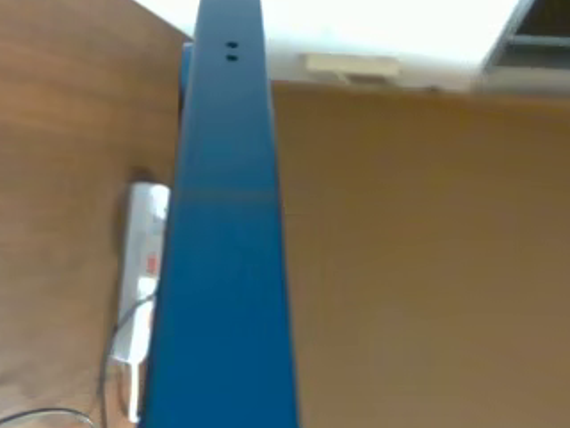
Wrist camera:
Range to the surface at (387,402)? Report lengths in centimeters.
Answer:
95.7 centimeters
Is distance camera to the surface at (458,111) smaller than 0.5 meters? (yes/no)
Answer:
No
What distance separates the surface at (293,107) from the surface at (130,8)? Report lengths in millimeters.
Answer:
447 millimeters
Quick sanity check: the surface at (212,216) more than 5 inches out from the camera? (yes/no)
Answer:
No
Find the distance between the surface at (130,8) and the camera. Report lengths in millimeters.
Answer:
594 millimeters
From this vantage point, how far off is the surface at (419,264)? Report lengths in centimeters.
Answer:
94.9 centimeters
